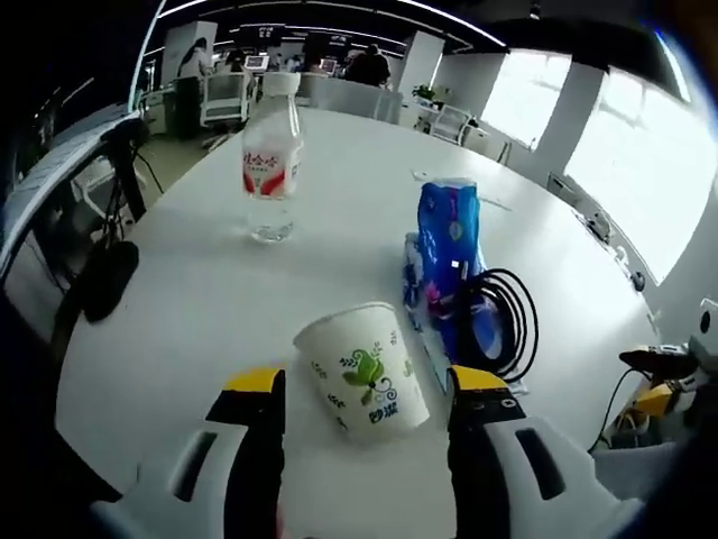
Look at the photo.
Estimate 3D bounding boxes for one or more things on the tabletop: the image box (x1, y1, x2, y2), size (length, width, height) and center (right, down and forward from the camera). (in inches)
1. white paper cup: [294, 302, 430, 442]; [3.0, 2.3, 2.5]; [0.0, 2.9, 5.4] in

